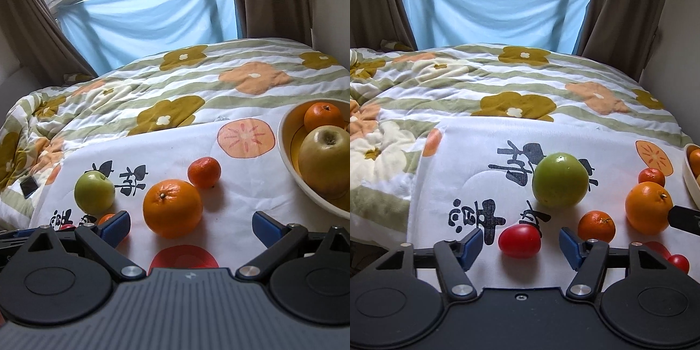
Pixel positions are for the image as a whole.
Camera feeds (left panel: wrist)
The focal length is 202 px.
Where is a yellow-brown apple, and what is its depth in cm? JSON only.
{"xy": [328, 159], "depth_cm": 15.4}
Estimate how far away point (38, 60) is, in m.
1.119
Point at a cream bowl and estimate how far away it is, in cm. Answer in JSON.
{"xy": [289, 161], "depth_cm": 19.3}
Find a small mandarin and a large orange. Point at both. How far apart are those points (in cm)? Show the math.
Small mandarin: at (205, 172), depth: about 22.1 cm
Large orange: at (173, 209), depth: about 18.1 cm
Difference across the image: about 4.5 cm
Depth difference = 22.1 - 18.1 = 4.0 cm
Distance = sqrt(difference across the image^2 + depth difference^2) = sqrt(4.5^2 + 4.0^2) = 6.0 cm
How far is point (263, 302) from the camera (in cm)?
4.2
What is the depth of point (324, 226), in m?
0.168
